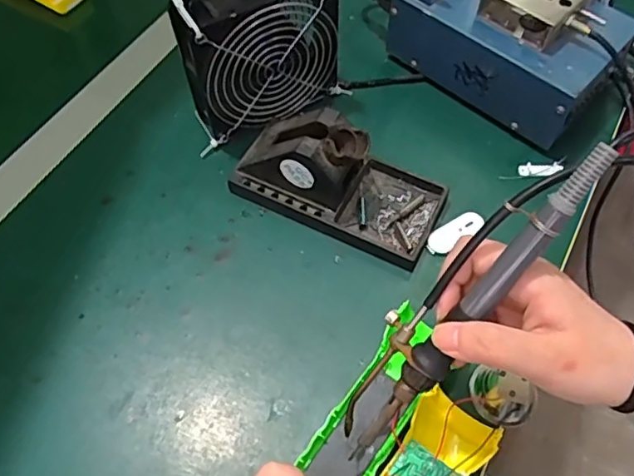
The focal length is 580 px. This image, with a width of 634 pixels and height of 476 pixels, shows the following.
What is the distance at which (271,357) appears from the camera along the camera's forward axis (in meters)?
0.401

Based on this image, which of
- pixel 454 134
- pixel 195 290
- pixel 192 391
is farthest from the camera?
pixel 454 134

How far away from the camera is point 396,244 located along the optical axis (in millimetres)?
430

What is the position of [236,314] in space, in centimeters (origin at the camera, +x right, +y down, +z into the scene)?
(-5.8, 5.5, 41.7)

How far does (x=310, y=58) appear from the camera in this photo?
0.464 metres

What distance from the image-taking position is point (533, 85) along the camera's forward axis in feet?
1.455

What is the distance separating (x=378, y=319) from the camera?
40.9 centimetres

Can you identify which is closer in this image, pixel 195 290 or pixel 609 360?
pixel 609 360

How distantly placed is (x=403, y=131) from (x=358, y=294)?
6.48 inches

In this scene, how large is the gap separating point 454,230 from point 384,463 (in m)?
0.185

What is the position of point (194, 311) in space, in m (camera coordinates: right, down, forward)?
(-0.088, 0.053, 0.417)

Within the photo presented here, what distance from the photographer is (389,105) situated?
1.680 feet

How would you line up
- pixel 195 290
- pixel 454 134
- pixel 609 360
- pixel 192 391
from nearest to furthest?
pixel 609 360, pixel 192 391, pixel 195 290, pixel 454 134

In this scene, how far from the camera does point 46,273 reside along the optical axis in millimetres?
432

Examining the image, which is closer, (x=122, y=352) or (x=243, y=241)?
(x=122, y=352)

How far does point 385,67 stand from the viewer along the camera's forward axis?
21.70 inches

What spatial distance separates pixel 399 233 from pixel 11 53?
0.439 metres

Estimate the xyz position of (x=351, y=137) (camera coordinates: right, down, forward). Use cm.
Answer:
(2.5, -7.2, 41.2)

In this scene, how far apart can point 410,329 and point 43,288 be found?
0.279 meters

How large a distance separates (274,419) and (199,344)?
0.075 meters

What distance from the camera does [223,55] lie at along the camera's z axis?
0.419 m

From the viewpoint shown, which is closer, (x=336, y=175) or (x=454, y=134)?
(x=336, y=175)

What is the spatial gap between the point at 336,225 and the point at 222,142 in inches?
5.09
